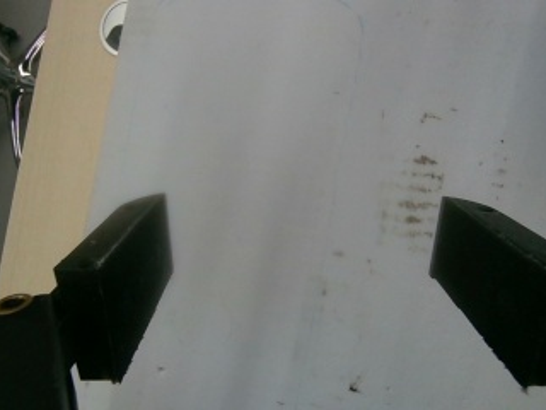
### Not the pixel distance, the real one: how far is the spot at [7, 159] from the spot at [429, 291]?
121.9 cm.

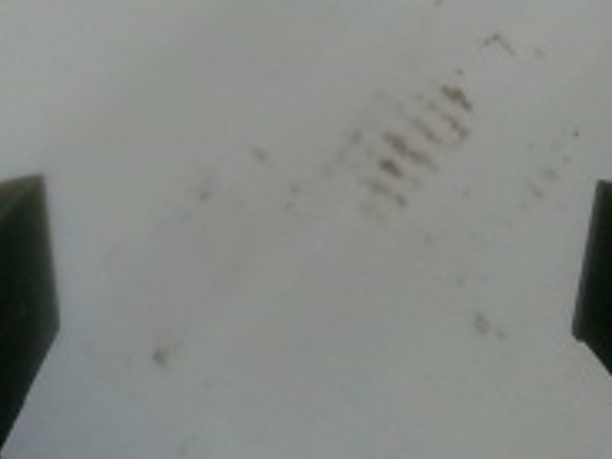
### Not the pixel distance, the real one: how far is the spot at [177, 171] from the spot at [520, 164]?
15.6 cm.

